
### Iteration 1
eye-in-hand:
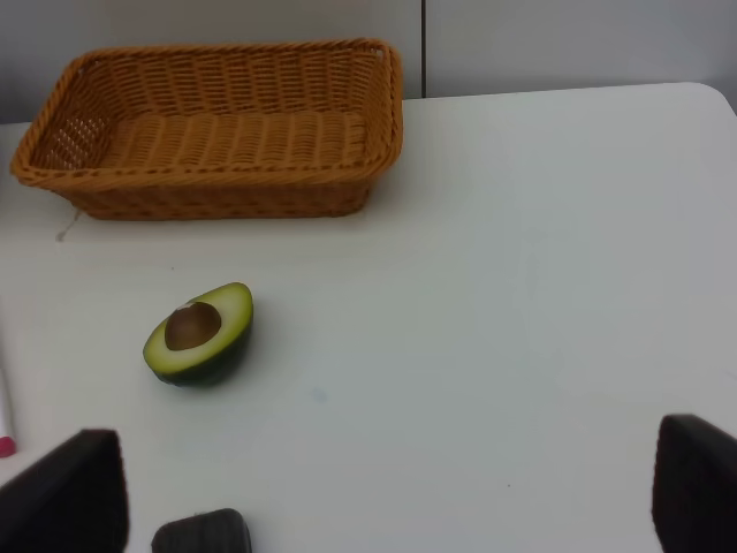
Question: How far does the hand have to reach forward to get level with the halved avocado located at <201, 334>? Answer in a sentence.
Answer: Counting only the direction the gripper points, the halved avocado located at <201, 334> is ahead of the jaw tips by 0.294 meters.

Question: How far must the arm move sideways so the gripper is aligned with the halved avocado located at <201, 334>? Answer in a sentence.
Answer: I need to move sideways to line up with the halved avocado located at <201, 334>, and the move is 0.099 meters left.


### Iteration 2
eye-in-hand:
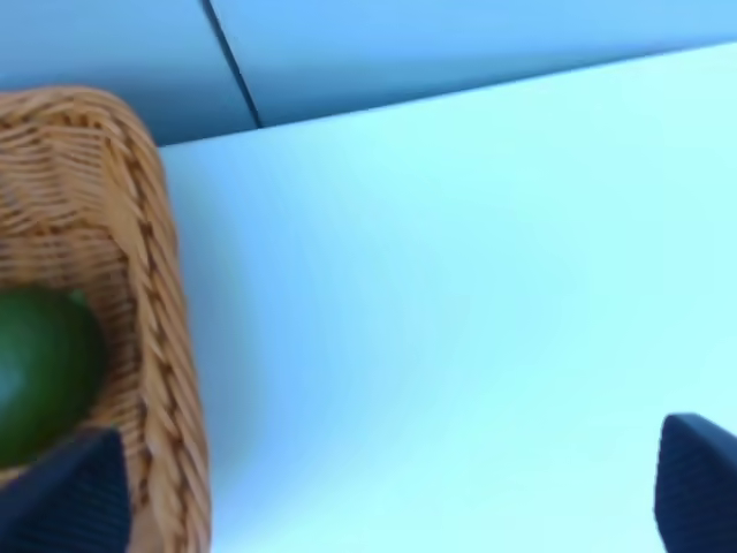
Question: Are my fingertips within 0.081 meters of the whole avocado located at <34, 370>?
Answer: no


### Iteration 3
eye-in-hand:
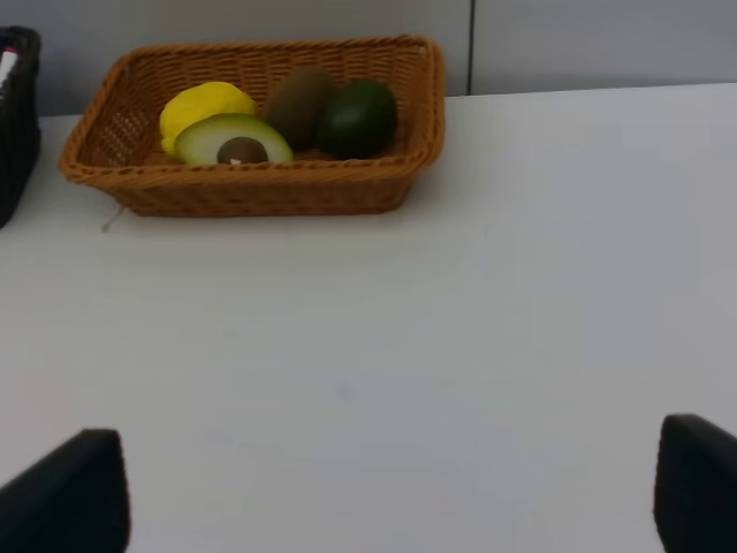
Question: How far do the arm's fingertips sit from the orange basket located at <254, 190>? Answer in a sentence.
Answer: The distance separating the orange basket located at <254, 190> from the fingertips is 0.426 meters.

